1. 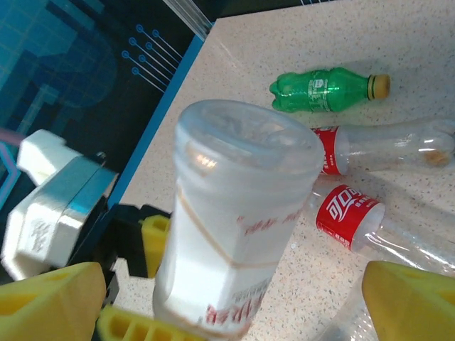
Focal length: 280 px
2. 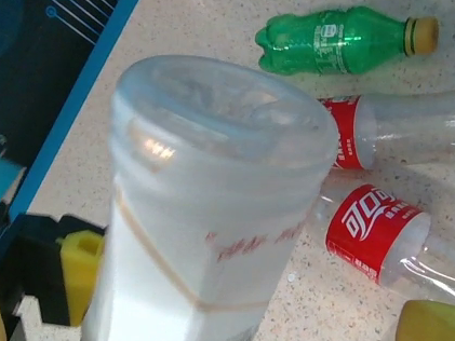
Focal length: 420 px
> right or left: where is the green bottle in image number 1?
right
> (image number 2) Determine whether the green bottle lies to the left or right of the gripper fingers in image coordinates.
right
